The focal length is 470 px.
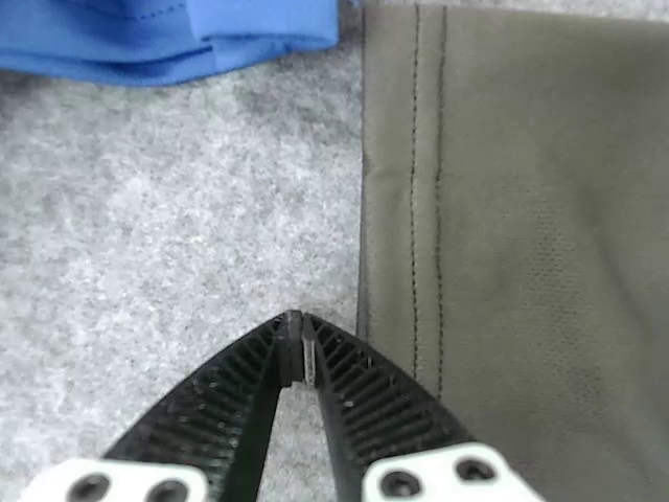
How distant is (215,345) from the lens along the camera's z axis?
12.6 centimetres

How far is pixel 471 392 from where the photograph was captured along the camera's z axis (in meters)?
0.12

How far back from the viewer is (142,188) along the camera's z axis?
12.3 centimetres

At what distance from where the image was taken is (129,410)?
0.13 metres

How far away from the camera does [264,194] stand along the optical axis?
12.3cm

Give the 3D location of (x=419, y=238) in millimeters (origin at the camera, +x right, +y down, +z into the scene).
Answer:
(24, -2, 119)

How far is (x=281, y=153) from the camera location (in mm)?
122

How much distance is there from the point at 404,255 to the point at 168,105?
0.233 ft

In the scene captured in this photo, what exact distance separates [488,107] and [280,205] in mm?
58

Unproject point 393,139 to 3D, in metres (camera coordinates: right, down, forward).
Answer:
(0.018, -0.027, 0.119)

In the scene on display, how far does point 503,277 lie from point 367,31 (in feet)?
0.23

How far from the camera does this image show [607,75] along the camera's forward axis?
119mm

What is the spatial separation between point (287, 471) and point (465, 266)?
0.237ft

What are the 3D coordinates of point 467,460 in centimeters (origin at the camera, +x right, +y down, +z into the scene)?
(2.2, 3.3, 7.4)

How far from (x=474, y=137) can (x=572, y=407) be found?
0.237 feet

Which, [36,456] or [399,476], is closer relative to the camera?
[399,476]

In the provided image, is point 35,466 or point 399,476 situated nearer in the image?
point 399,476

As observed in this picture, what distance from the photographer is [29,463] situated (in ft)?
0.42

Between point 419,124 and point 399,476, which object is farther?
point 419,124

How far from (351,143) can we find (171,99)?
47mm

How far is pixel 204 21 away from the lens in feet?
0.31
